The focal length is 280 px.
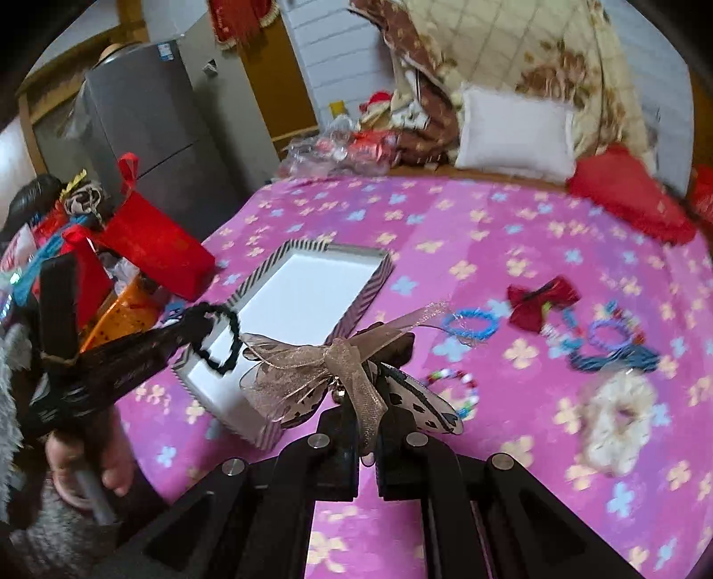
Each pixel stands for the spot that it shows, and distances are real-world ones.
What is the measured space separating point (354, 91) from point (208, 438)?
1.319 meters

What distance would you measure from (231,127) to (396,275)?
64.71 inches

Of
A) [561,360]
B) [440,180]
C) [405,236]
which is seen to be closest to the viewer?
[561,360]

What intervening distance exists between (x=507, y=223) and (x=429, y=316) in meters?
0.439

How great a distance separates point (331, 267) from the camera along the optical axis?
0.477 metres

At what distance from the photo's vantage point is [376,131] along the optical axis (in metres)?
0.864

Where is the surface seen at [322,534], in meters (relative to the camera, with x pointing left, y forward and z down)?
(0.035, 0.204, 0.214)

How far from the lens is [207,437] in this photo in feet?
1.000

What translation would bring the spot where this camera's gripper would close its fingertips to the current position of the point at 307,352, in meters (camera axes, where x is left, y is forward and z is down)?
(0.027, 0.010, -0.018)

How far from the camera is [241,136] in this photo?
4.311ft

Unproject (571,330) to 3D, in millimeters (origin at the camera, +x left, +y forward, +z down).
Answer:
(-277, 279, 19)

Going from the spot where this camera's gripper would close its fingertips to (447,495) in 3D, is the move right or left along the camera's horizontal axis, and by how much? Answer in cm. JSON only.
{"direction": "right", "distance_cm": 2.0}

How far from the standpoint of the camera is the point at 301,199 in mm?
752

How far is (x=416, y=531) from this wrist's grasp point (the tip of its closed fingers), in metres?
0.180

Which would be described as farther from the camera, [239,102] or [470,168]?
[239,102]

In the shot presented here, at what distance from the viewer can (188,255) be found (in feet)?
1.590

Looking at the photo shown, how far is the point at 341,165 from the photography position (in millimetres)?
889

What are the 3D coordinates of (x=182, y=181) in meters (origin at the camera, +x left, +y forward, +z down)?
(0.878, 1.045, -0.675)

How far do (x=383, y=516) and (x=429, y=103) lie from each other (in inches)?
41.93

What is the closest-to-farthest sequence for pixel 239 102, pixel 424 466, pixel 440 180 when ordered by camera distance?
1. pixel 424 466
2. pixel 440 180
3. pixel 239 102

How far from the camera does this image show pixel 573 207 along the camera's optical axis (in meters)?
0.450

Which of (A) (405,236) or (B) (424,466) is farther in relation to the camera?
(A) (405,236)

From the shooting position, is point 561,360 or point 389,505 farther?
point 561,360

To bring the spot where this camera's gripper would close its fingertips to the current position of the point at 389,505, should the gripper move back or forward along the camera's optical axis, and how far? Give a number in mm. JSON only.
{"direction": "forward", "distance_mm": 85}

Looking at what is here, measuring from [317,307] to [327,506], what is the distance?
0.279m

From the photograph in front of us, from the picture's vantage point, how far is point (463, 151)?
2.431 feet

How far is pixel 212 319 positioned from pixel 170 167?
1288 millimetres
